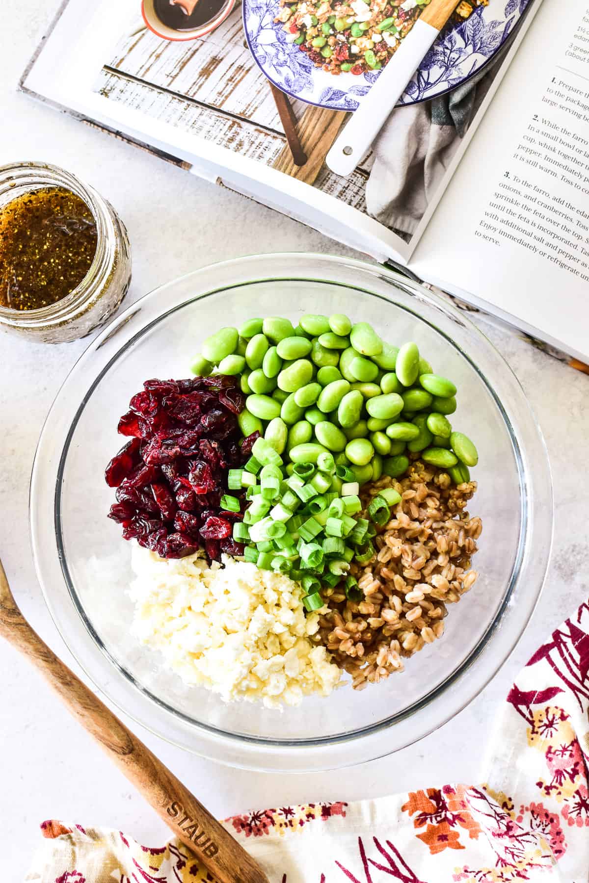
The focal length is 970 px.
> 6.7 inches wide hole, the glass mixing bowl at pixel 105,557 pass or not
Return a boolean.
False
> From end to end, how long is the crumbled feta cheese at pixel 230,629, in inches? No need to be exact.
It's about 4 inches long.
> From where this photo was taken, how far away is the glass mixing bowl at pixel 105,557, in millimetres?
I'd estimate 516 millimetres.
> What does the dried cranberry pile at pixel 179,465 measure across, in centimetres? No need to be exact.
That'd be about 9 centimetres.
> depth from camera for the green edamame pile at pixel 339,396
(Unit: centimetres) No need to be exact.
It's about 46 centimetres away.
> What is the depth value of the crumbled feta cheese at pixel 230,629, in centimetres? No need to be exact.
Estimated at 43 centimetres.
